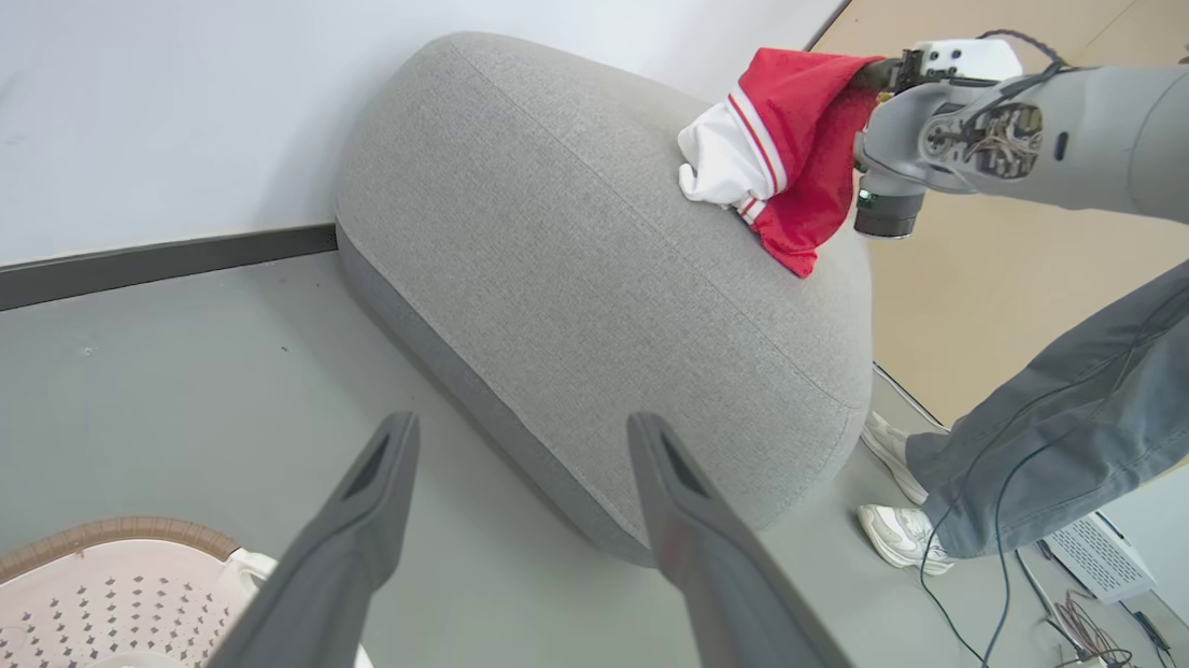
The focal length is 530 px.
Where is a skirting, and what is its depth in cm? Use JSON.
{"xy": [95, 271], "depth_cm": 46.5}
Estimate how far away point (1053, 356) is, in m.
0.950
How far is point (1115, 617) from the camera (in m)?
1.426
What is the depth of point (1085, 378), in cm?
86.9
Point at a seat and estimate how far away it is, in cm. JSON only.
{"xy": [578, 251], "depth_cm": 43.1}
